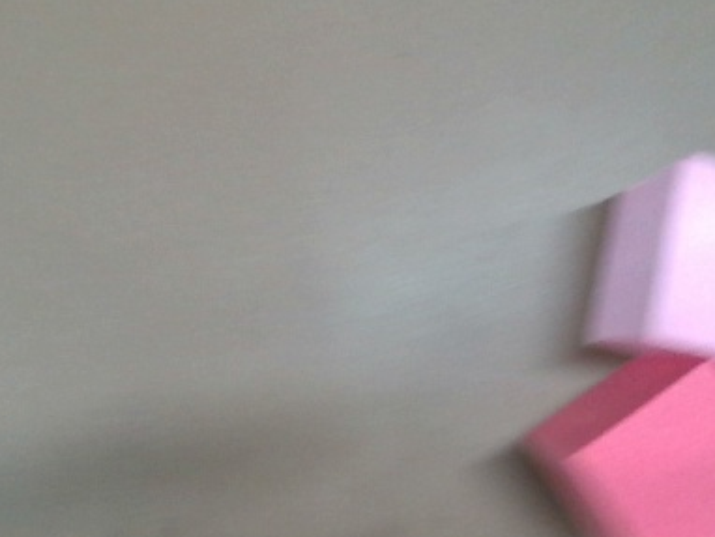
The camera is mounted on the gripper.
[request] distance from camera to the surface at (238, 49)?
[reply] 30.1 cm
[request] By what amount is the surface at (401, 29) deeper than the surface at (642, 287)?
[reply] 6.4 cm
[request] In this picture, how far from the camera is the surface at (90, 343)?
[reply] 28.5 cm
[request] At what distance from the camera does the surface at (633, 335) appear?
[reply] 23.8 cm
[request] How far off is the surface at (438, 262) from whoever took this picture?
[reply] 29.3 cm
